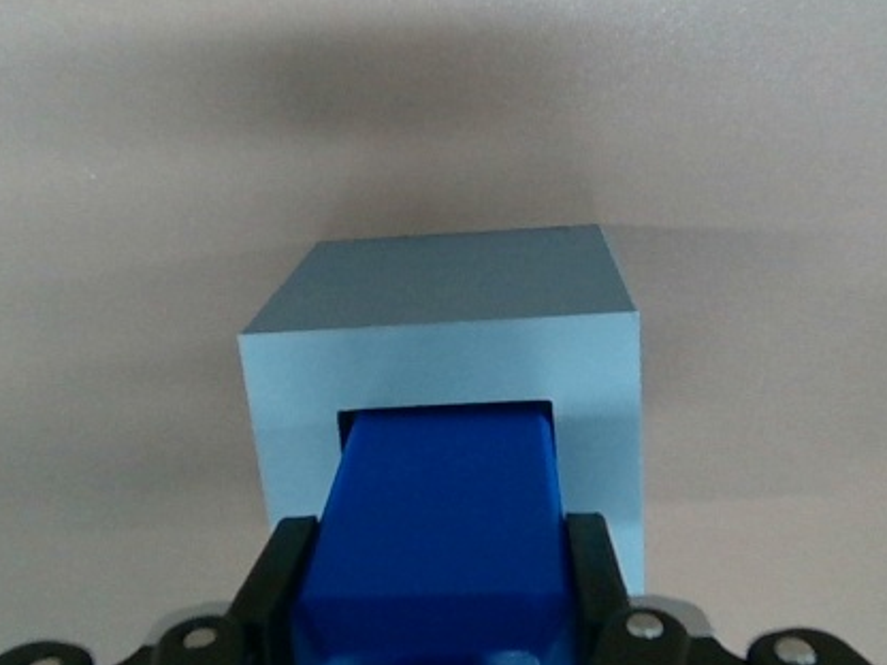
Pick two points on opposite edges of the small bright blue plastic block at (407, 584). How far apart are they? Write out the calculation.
True size ≈ 4.1 cm
Opposite edges: (303, 584), (570, 584)
Size in the image = 570 − 303 = 267 px
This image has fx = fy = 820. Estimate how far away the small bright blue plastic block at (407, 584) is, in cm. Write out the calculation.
Distance = focal length × true size / size in the image = 820 × 4.1 / 267 = 12.6 cm
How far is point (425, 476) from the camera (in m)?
0.16
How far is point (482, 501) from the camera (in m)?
0.15
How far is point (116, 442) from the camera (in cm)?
28.1
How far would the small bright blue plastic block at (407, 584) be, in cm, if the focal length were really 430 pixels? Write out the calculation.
Distance = focal length × true size / size in the image = 430 × 4.1 / 267 = 6.6 cm
